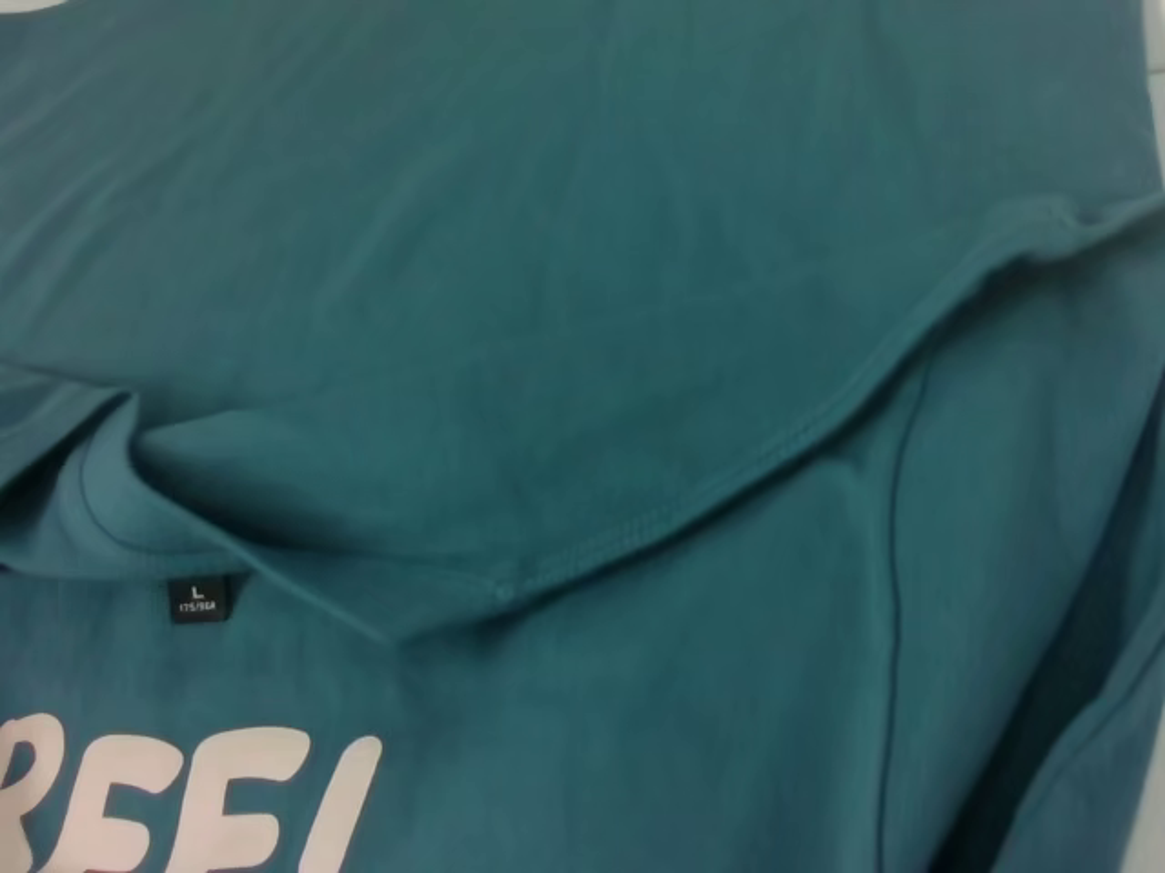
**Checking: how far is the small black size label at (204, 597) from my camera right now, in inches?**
Approx. 12.1 inches.

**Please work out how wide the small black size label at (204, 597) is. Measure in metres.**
Approx. 0.013 metres.

